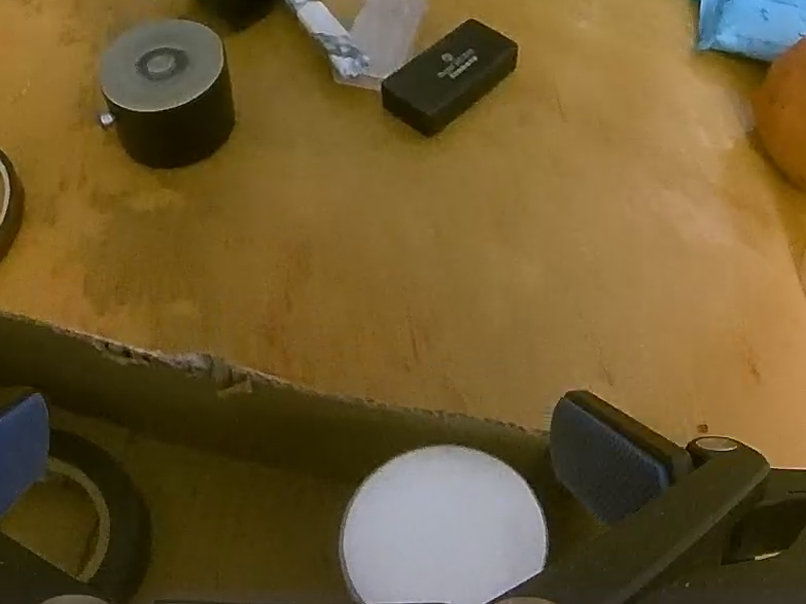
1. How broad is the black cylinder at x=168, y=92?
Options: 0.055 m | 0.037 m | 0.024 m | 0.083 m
0.055 m
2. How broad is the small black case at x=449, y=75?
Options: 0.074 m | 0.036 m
0.036 m
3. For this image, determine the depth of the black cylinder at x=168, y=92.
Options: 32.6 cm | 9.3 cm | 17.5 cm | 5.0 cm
32.6 cm
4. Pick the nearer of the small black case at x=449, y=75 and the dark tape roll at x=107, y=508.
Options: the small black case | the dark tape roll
the dark tape roll
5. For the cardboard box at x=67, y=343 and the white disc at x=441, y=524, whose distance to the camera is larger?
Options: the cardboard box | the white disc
the cardboard box
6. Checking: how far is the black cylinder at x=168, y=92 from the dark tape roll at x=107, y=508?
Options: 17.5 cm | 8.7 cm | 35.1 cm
17.5 cm
